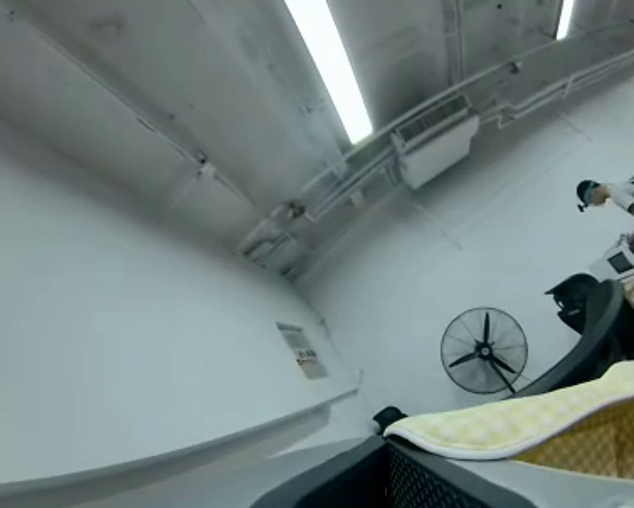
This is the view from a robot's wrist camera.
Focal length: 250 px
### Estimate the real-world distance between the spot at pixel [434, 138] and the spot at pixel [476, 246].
Best guess: 128.9cm.

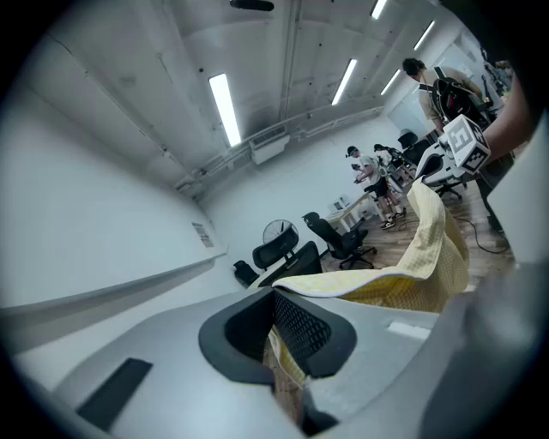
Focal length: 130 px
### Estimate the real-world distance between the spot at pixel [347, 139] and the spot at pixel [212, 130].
Best guess: 449.5cm.

